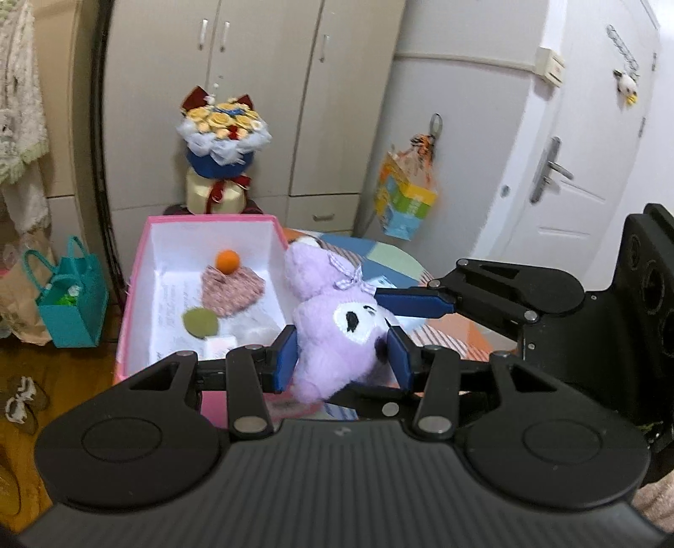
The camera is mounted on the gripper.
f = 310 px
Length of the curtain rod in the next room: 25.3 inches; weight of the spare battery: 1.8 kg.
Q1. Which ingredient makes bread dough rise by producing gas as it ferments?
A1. Yeast

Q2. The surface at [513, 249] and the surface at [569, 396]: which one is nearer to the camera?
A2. The surface at [569, 396]

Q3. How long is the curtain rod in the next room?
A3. The curtain rod in the next room is 25.3 inches long.

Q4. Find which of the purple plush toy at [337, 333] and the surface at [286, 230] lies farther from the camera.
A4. The surface at [286, 230]

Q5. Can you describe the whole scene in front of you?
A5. I'm in a room with tall pale cupboards, a white door and a wooden floor, and my gripper is around a fluffy purple plush toy. Behind the toy is a pink-edged box with a few small items in it, including a round orange object and a crumpled pinkish cloth. A flower arrangement stands near the cupboards, a teal bag sits to the left, and a colourful bag hangs on the wall to the right.

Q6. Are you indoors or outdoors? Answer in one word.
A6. Indoors

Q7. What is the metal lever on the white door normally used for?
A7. It is a handle used for opening and closing the door.

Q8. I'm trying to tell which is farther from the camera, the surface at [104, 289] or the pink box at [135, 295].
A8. The surface at [104, 289]

